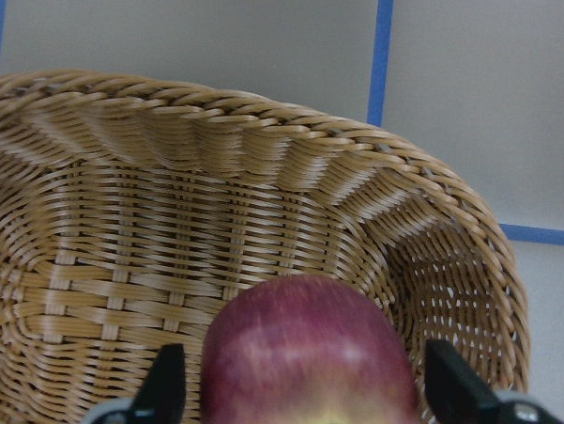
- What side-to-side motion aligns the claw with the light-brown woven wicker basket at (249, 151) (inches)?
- left 0.9 inches
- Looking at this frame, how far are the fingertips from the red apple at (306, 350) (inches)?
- approx. 1.0 inches
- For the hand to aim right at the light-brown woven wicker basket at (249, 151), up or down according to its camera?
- up
